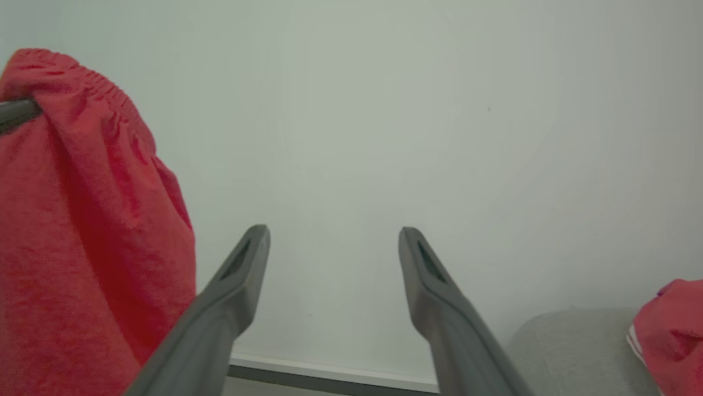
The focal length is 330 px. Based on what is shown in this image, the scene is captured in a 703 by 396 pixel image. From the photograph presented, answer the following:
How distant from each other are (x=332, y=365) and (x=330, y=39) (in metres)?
0.646

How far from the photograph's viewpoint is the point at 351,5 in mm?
511

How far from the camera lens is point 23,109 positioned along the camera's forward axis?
171mm

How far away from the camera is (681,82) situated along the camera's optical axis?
1.460 feet

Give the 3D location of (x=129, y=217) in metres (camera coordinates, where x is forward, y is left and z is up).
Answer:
(0.203, 0.144, -0.012)

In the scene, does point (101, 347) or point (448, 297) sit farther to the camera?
point (101, 347)

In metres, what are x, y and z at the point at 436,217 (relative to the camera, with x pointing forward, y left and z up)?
(0.569, -0.142, -0.035)

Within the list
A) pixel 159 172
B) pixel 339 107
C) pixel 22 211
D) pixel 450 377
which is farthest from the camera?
pixel 339 107

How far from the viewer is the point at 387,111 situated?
0.541 m

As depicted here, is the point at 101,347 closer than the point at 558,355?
Yes

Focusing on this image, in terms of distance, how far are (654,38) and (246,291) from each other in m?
0.607

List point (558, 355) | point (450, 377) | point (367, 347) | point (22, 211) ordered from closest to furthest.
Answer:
point (450, 377), point (22, 211), point (558, 355), point (367, 347)

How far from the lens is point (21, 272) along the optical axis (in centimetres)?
16.7

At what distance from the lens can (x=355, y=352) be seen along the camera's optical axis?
26.86 inches

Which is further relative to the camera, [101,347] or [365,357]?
[365,357]

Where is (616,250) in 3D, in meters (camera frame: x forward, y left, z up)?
(0.519, -0.418, -0.083)

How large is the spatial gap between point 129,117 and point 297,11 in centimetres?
40.3

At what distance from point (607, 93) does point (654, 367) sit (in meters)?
0.366

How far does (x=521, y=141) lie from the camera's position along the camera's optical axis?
1.673 ft

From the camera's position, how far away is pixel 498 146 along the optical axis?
51.9 cm

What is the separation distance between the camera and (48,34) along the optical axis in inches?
25.12

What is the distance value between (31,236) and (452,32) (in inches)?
20.76

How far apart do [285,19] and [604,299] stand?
0.698 metres
